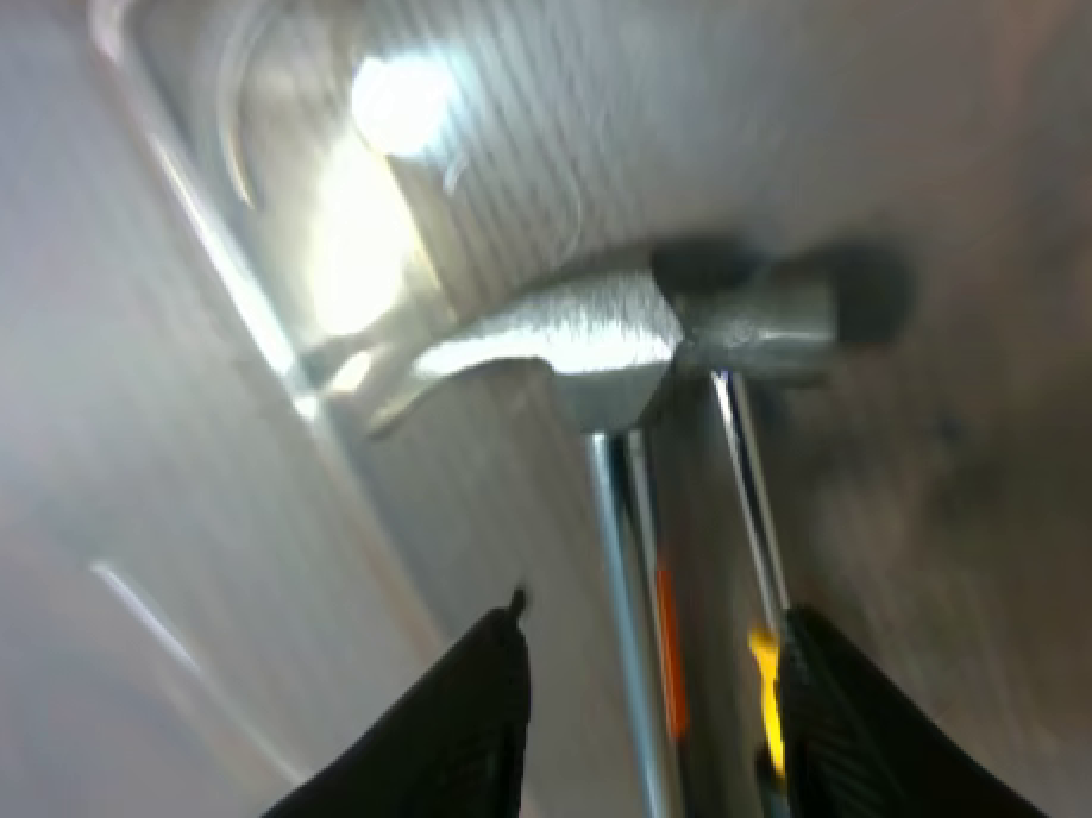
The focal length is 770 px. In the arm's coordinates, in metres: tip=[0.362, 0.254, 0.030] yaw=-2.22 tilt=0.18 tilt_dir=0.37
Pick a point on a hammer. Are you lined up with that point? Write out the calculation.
Hammer: pixel (648, 319)
Where the gripper would land: (683, 525)
Gap right in the picture ≈ -0.005 m
Gap up in the picture ≈ 0.036 m
Picture right, in the arm's axes = (cos(yaw), sin(yaw)) = (cos(-2.22), sin(-2.22)) = (-0.605, -0.797)
Picture up, in the arm's axes = (-sin(yaw), cos(yaw)) = (0.797, -0.605)
Move = gap right × picture right + gap up × picture up = -0.005 × (-0.605, -0.797) + 0.036 × (0.797, -0.605) = (0.032, -0.018) m
New position = tip + move = (0.362, 0.254) + (0.032, -0.018) = (0.394, 0.236) m
Distance to move = √(0.032² + (-0.018)²) = 0.037 m
Lined up (within 0.02 m)? 0.037 ≥ 0.02, so no
